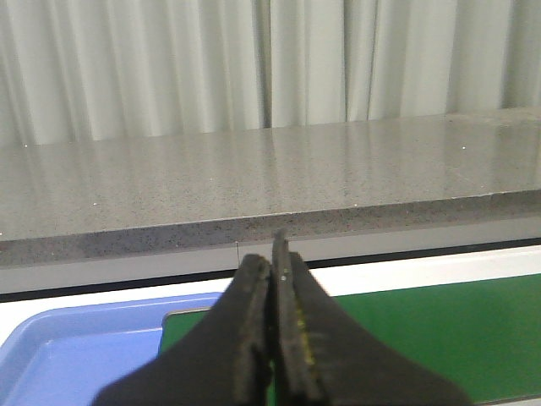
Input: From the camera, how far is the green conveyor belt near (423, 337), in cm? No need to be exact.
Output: 37 cm
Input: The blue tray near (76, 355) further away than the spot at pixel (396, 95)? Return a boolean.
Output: false
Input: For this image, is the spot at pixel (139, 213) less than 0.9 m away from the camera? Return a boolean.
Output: true
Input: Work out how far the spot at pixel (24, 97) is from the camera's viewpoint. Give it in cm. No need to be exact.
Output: 111 cm
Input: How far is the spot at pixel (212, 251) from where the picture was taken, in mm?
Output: 602 mm
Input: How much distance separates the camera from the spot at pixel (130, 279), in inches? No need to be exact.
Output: 24 in
